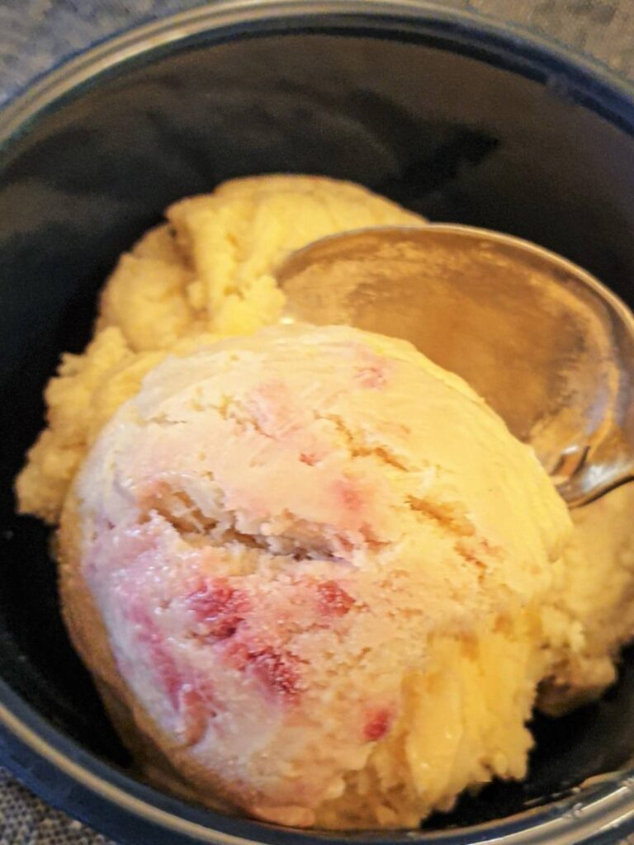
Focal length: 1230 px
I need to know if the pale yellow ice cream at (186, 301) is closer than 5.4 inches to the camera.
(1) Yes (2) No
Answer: (2)
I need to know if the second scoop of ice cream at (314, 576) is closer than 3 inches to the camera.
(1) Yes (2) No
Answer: (2)
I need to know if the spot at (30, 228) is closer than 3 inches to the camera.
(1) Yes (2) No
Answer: (2)
